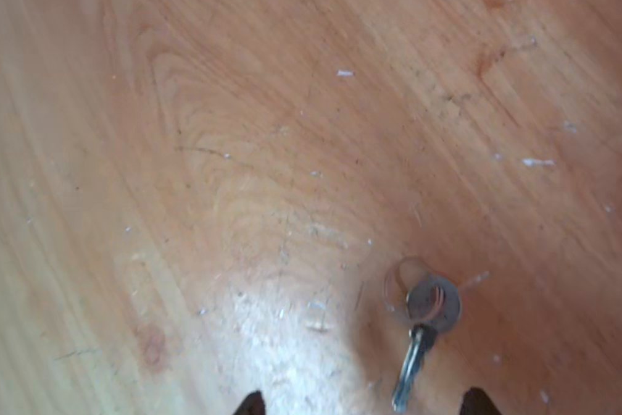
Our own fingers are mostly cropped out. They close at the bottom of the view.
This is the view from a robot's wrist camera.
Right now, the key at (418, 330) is 0.04 m from the gripper tips.
